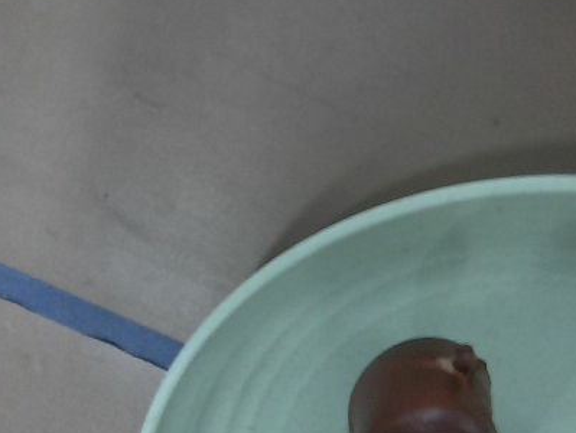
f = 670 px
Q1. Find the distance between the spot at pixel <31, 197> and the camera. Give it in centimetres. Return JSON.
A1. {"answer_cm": 17.7}

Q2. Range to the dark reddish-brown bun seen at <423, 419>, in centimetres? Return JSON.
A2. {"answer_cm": 13.0}

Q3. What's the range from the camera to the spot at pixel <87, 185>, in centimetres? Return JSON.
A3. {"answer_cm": 17.2}

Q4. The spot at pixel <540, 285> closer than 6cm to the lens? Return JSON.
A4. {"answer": false}

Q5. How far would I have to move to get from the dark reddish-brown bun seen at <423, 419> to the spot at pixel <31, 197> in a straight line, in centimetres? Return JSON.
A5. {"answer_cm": 11.2}

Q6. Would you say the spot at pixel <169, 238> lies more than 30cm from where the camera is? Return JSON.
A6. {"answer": false}

